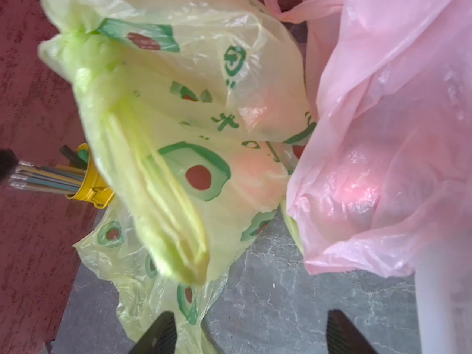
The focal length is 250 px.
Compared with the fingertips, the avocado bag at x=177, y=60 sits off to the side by 4.6 cm left.
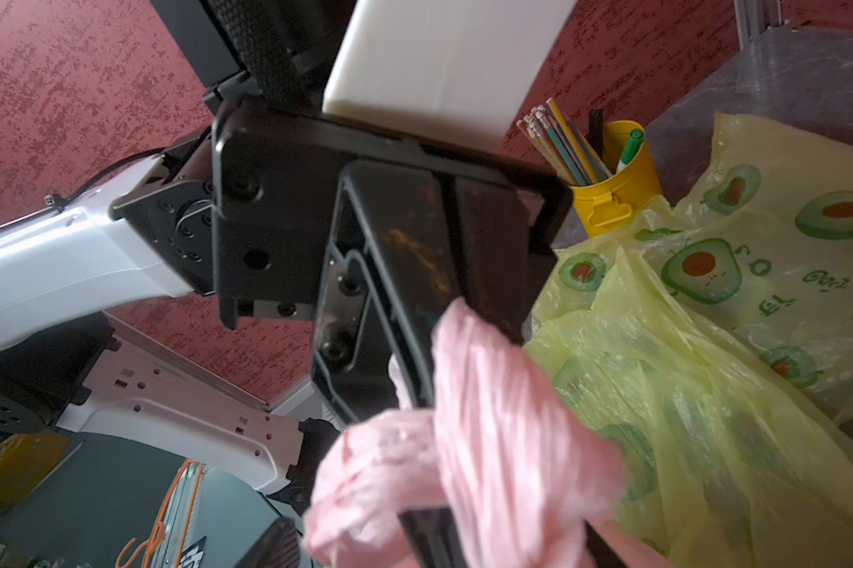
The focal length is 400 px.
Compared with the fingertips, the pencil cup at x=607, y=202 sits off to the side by 19.4 cm right.
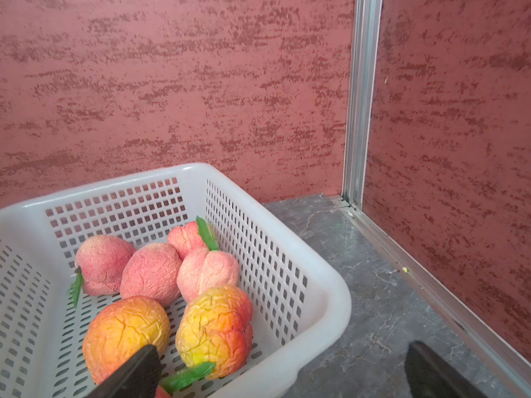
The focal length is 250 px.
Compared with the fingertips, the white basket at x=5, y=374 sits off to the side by 22.7 cm left.
